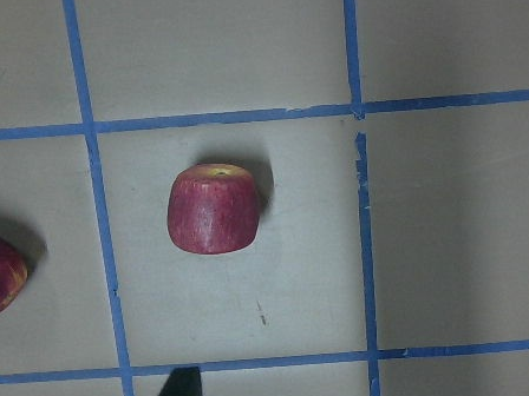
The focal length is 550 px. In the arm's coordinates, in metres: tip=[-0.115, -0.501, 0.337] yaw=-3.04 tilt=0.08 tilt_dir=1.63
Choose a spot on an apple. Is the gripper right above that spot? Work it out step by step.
Apple: pixel (214, 206)
Spot straight below the gripper: (338, 175)
Error right in the picture ≈ -0.101 m
Error up in the picture ≈ -0.015 m
Picture right, in the arm's axes = (cos(yaw), sin(yaw)) = (cos(-3.04), sin(-3.04)) = (-0.995, -0.101)
Picture up, in the arm's axes = (-sin(yaw), cos(yaw)) = (0.101, -0.995)
Move = error right * picture right + error up * picture up = -0.101 * (-0.995, -0.101) + (-0.015) * (0.101, -0.995) = (0.099, 0.025) m
Goal = tip + move = (-0.115, -0.501) + (0.099, 0.025) = (-0.016, -0.476) m
Distance to move = sqrt(0.099^2 + 0.025^2) = 0.102 m
Lined up (within 0.02 m)? 0.102 >= 0.02, so no
